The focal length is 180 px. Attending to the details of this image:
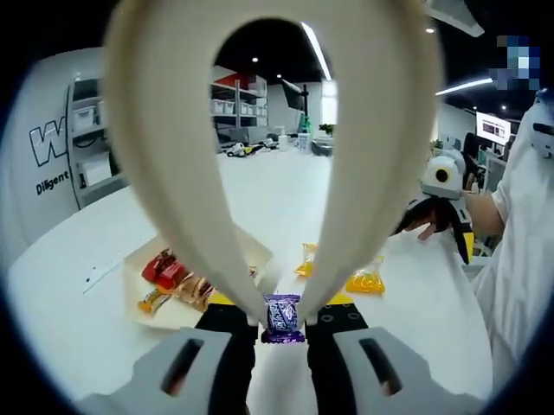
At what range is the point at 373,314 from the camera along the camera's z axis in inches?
6.27

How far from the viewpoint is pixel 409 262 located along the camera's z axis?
227 millimetres

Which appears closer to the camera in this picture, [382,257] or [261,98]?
[382,257]

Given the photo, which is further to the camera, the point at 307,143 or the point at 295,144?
the point at 295,144

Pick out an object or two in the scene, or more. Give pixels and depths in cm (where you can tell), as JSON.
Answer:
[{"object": "small purple-wrapped candy", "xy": [283, 317], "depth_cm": 9.4}, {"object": "white table", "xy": [78, 303]}, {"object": "shallow beige paper tray", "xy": [138, 268], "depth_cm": 19.3}]

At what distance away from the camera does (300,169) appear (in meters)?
0.752

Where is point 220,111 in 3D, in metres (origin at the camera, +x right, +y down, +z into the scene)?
(-1.032, -1.615, 2.685)

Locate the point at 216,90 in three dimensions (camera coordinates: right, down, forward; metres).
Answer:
(-1.140, -2.072, 2.621)

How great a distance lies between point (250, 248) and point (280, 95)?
4.738 m

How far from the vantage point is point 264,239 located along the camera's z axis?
0.995ft

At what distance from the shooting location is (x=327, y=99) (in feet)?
13.284

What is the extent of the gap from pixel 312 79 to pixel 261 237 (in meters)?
5.187

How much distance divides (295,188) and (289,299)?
44.1cm

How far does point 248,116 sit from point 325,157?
9.602 ft

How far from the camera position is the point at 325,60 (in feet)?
10.310

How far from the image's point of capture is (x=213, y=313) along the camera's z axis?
0.073 meters

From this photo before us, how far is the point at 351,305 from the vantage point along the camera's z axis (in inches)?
3.05
